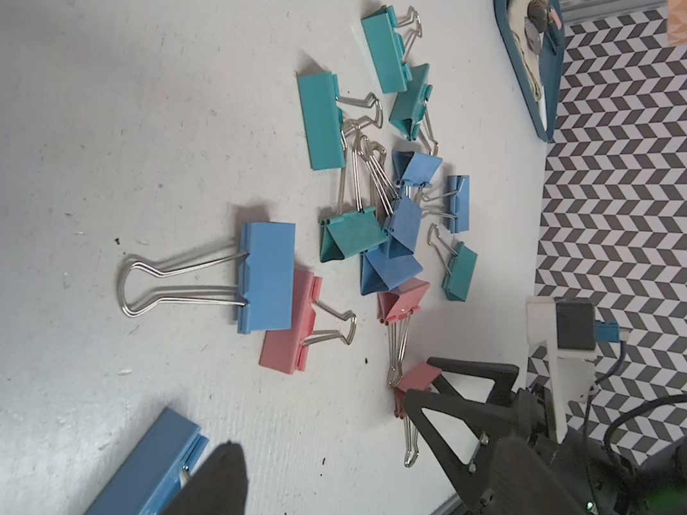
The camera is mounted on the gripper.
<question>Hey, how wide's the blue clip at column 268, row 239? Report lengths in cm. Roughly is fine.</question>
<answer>roughly 3 cm</answer>
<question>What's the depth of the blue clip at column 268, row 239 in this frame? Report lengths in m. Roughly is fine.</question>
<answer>roughly 0.21 m</answer>
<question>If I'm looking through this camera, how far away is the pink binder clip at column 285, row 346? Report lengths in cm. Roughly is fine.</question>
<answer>roughly 23 cm</answer>
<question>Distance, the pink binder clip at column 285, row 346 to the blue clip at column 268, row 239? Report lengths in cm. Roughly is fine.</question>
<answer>roughly 6 cm</answer>
